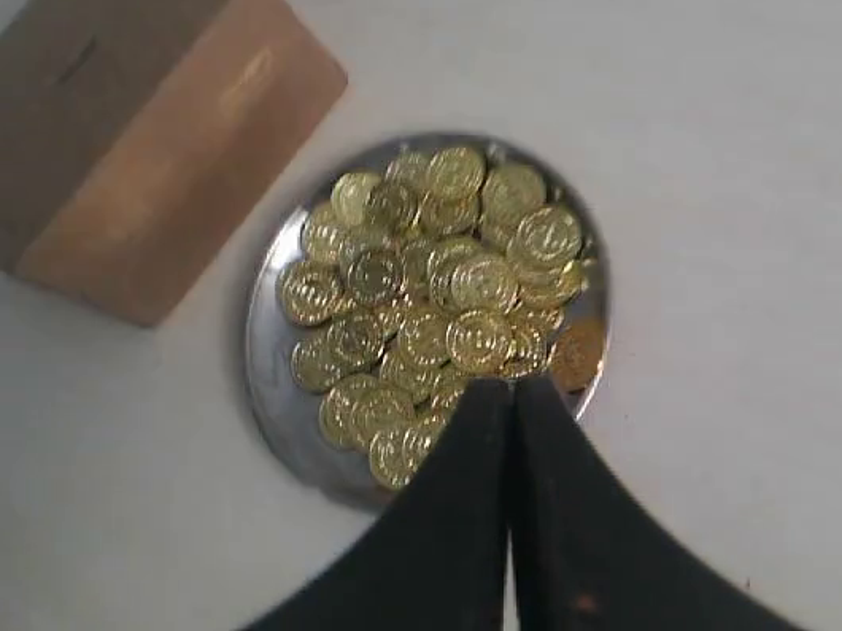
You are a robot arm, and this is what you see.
The fingertips would draw even with the box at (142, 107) after a forward move of 27.4cm.
Measured sideways from the fingers, the position of the plate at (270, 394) is 12.1cm left.
Counting only the direction the gripper points, the plate is ahead of the jaw tips by 25.2cm.
The lateral correction needed for the box is to the left.
